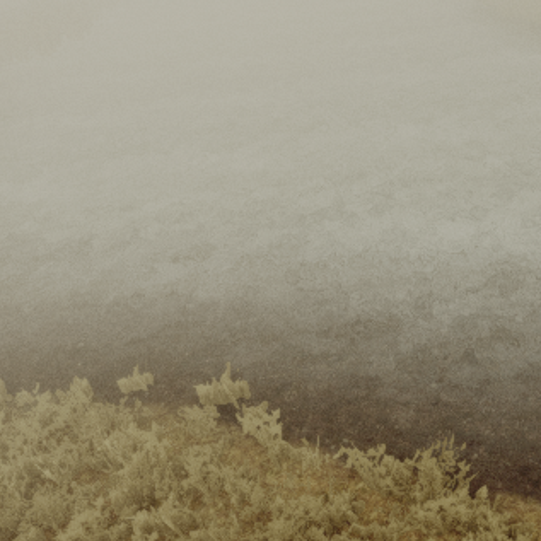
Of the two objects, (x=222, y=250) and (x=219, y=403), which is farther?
(x=222, y=250)

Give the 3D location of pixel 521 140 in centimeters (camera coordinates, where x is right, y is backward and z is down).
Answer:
(582, -1181, -303)

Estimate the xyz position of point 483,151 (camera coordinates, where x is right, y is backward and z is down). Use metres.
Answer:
(4.86, -11.75, -2.73)

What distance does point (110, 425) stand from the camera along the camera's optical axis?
22.9ft

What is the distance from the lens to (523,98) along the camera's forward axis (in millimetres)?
13945

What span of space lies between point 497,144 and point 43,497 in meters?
10.9

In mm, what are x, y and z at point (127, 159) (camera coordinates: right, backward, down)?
(-3543, -15244, -2886)

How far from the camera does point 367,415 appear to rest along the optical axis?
6.28 meters

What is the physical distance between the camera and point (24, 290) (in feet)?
34.3

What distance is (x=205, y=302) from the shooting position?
8.97 metres

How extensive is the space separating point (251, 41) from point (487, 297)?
21.3 metres

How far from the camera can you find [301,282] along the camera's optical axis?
8.90 metres

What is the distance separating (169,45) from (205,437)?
2487 cm

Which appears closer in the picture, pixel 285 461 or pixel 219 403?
pixel 285 461

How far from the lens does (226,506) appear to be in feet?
18.9

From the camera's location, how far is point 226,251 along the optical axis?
33.5 ft

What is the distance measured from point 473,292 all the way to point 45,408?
5854mm

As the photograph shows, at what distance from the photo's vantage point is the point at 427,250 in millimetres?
8937

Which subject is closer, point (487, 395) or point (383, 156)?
point (487, 395)

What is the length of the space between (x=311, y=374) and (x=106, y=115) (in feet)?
48.0

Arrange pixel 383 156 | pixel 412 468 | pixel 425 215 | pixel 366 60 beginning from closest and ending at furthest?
pixel 412 468, pixel 425 215, pixel 383 156, pixel 366 60

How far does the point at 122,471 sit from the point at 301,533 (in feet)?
6.51

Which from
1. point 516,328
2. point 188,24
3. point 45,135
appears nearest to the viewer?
point 516,328
